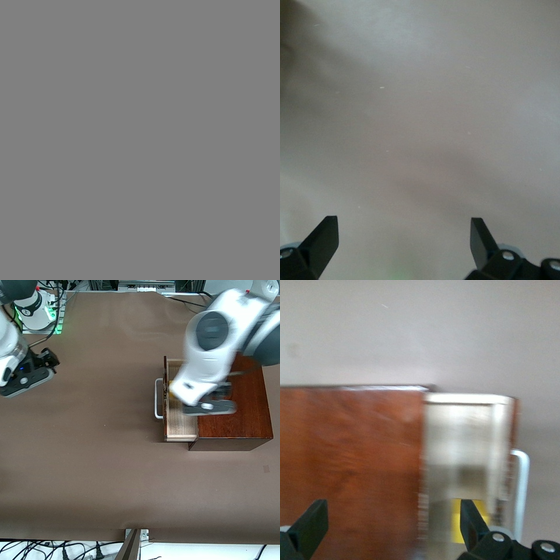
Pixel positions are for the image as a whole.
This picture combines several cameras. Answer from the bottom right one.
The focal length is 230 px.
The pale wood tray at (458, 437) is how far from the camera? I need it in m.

0.387 metres.

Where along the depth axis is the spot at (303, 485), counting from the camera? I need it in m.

0.313 metres.

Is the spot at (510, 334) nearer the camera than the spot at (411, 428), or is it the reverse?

The spot at (411, 428).

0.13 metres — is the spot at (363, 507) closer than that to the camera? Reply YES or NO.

NO.

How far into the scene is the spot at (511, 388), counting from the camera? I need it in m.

0.463 metres.

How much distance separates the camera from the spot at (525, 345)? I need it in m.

0.447 metres.

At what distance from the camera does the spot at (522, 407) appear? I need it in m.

0.467 metres.

